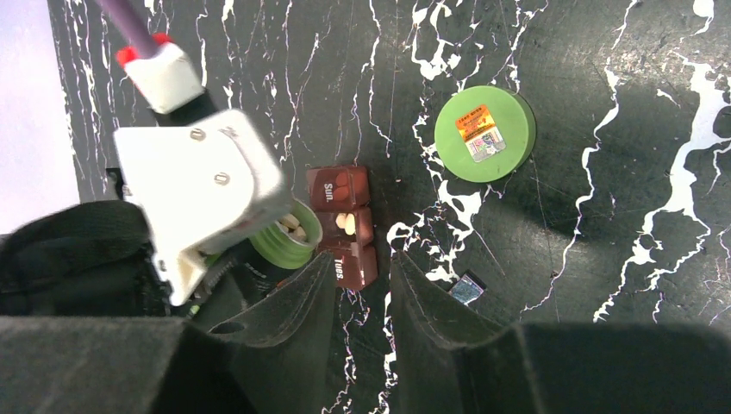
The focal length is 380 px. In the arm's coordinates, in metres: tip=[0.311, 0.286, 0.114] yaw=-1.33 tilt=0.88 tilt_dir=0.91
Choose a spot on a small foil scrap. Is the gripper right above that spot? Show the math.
Small foil scrap: pixel (468, 288)
Going straight down, the gripper lands at: (458, 212)
Offset right in the picture ≈ 0.011 m
Offset up in the picture ≈ -0.045 m
Picture right, in the arm's axes = (cos(yaw), sin(yaw)) = (cos(-1.33), sin(-1.33)) = (0.238, -0.971)
Picture up, in the arm's axes = (-sin(yaw), cos(yaw)) = (0.971, 0.238)
Move = offset right · picture right + offset up · picture up = 0.011 · (0.238, -0.971) + (-0.045) · (0.971, 0.238) = (-0.041, -0.021) m
New position = tip + move = (0.311, 0.286) + (-0.041, -0.021) = (0.270, 0.265) m
Distance to move = √((-0.041)² + (-0.021)²) = 0.046 m
Lined up (within 0.02 m)? 0.046 ≥ 0.02, so no
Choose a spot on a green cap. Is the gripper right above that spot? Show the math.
Green cap: pixel (498, 146)
Going straight down, the gripper lands at: (458, 212)
Offset right in the picture ≈ 0.027 m
Offset up in the picture ≈ 0.042 m
Picture right, in the arm's axes = (cos(yaw), sin(yaw)) = (cos(-1.33), sin(-1.33)) = (0.238, -0.971)
Picture up, in the arm's axes = (-sin(yaw), cos(yaw)) = (0.971, 0.238)
Move = offset right · picture right + offset up · picture up = 0.027 · (0.238, -0.971) + 0.042 · (0.971, 0.238) = (0.047, -0.016) m
New position = tip + move = (0.311, 0.286) + (0.047, -0.016) = (0.358, 0.270) m
Distance to move = √(0.047² + (-0.016)²) = 0.050 m
Lined up (within 0.02 m)? 0.050 ≥ 0.02, so no
